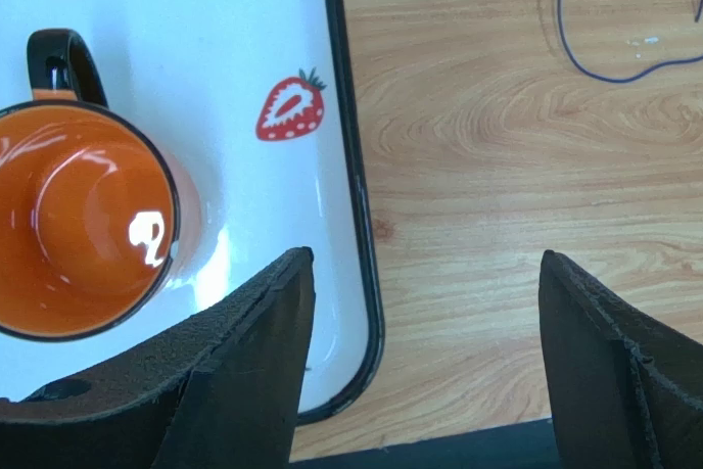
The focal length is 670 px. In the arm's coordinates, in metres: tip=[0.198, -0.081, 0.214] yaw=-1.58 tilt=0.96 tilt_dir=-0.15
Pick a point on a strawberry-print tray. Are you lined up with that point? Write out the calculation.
Strawberry-print tray: pixel (344, 118)
Where the gripper would land if lowered vertically: (349, 249)
Error right in the picture ≈ -0.004 m
Error up in the picture ≈ 0.068 m
Picture right, in the arm's axes = (cos(yaw), sin(yaw)) = (cos(-1.58), sin(-1.58)) = (-0.009, -1.000)
Picture up, in the arm's axes = (-sin(yaw), cos(yaw)) = (1.000, -0.009)
Move = error right · picture right + error up · picture up = -0.004 · (-0.009, -1.000) + 0.068 · (1.000, -0.009) = (0.068, 0.003) m
New position = tip + move = (0.198, -0.081) + (0.068, 0.003) = (0.266, -0.078) m
Length of the move = √(0.068² + 0.003²) = 0.068 m
Lined up (within 0.02 m)? 0.068 ≥ 0.02, so no
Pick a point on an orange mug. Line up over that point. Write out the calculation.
Orange mug: pixel (50, 218)
Where the gripper would land if lowered vertically: (349, 249)
Error right in the picture ≈ -0.142 m
Error up in the picture ≈ 0.014 m
Picture right, in the arm's axes = (cos(yaw), sin(yaw)) = (cos(-1.58), sin(-1.58)) = (-0.009, -1.000)
Picture up, in the arm's axes = (-sin(yaw), cos(yaw)) = (1.000, -0.009)
Move = error right · picture right + error up · picture up = -0.142 · (-0.009, -1.000) + 0.014 · (1.000, -0.009) = (0.015, 0.142) m
New position = tip + move = (0.198, -0.081) + (0.015, 0.142) = (0.213, 0.061) m
Length of the move = √(0.015² + 0.142²) = 0.143 m
Lined up before moving (within 0.02 m)? 0.143 ≥ 0.02, so no
